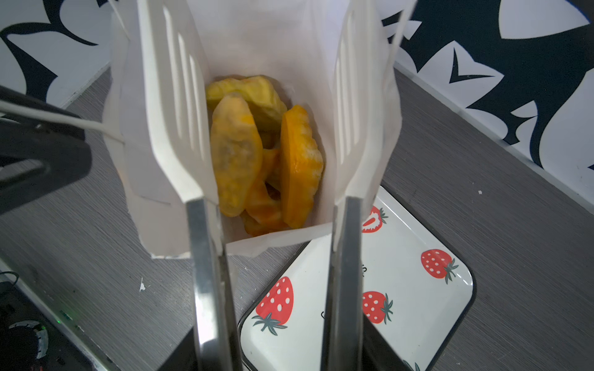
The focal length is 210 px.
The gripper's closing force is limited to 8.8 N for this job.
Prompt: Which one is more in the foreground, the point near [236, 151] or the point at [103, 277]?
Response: the point near [236, 151]

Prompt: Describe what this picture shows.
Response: A gripper with white slotted fingers is in front of an open white bag holding yellow and orange items, with a patterned tray nearby.

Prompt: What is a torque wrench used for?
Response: It is used to tighten bolts or nuts to a set torque.

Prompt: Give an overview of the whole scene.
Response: An open white bag with several yellow and orange objects inside sits on a dark grey surface, with the gripper's two fingers at either side of its opening. A white tray with a printed design lies to the lower right. Black and white patterned material runs along the top of the view.

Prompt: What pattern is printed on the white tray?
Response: Red strawberries

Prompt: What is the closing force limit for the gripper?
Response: 8.8 N

